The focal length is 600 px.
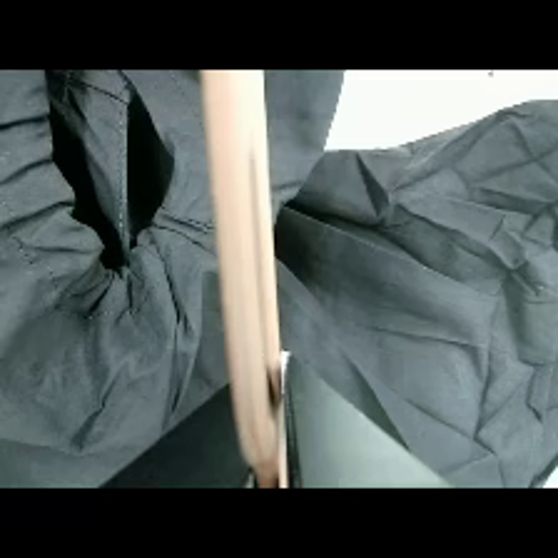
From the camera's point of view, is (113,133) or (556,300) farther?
(556,300)

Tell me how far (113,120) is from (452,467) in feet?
0.701

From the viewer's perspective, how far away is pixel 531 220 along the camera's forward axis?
1.014ft

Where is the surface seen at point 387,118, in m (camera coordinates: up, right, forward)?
(0.094, 0.070, 0.329)

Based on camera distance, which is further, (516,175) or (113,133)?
(516,175)

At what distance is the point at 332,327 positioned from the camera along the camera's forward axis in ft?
0.984

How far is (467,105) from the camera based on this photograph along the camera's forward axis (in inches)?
13.45

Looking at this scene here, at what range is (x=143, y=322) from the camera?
23.3cm

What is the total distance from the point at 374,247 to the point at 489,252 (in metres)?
0.060

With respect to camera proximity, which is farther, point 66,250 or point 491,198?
point 491,198

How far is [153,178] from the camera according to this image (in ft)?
0.779

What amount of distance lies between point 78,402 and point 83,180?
0.084m

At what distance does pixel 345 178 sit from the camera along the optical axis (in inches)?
11.99

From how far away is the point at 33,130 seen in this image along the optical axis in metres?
0.206

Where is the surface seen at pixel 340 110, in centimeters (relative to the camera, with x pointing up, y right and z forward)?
(9.7, 4.3, 32.6)

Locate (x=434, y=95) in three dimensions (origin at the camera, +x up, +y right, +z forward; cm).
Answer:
(10.9, 9.9, 33.8)

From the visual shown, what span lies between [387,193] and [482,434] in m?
0.128

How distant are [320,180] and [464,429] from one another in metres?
0.142

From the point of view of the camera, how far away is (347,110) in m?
0.326

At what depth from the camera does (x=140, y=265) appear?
23.0cm

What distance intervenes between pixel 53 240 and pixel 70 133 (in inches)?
1.62
